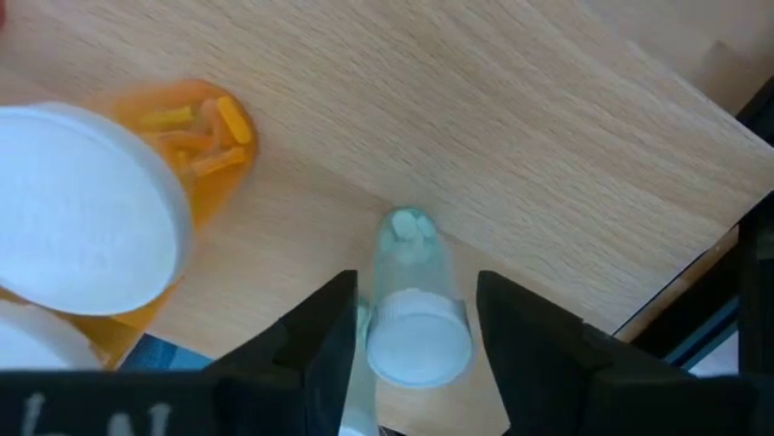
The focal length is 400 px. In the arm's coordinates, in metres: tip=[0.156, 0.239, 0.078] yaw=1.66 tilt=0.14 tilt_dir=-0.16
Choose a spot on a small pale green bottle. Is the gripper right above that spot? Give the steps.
Small pale green bottle: pixel (411, 297)
Where the gripper would land: (424, 283)
Error right in the image ~ -0.003 m
Error up in the image ~ 0.006 m (as if seen from straight overhead; perspective puts the point's pixel below the landing spot)
Image right, in the arm's axes = (cos(yaw), sin(yaw)) = (cos(1.66), sin(1.66)) = (-0.089, 0.996)
Image up, in the arm's axes = (-sin(yaw), cos(yaw)) = (-0.996, -0.089)
Move = error right * image right + error up * image up = -0.003 * (-0.089, 0.996) + 0.006 * (-0.996, -0.089) = (-0.006, -0.004) m
New position = tip + move = (0.156, 0.239) + (-0.006, -0.004) = (0.150, 0.235) m
Distance to move = sqrt((-0.006)**2 + (-0.004)**2) = 0.007 m
Lined up (within 0.02 m)? 0.007 < 0.02, so yes
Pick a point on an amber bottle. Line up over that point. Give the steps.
Amber bottle: pixel (198, 133)
Where the gripper would land: (424, 283)
Error right in the image ~ -0.070 m
Error up in the image ~ 0.032 m
Image right, in the arm's axes = (cos(yaw), sin(yaw)) = (cos(1.66), sin(1.66)) = (-0.089, 0.996)
Image up, in the arm's axes = (-sin(yaw), cos(yaw)) = (-0.996, -0.089)
Move = error right * image right + error up * image up = -0.070 * (-0.089, 0.996) + 0.032 * (-0.996, -0.089) = (-0.026, -0.073) m
New position = tip + move = (0.156, 0.239) + (-0.026, -0.073) = (0.130, 0.166) m
Distance to move = sqrt((-0.026)**2 + (-0.073)**2) = 0.077 m
Lined up to begin with (within 0.02 m)? 0.077 >= 0.02, so no
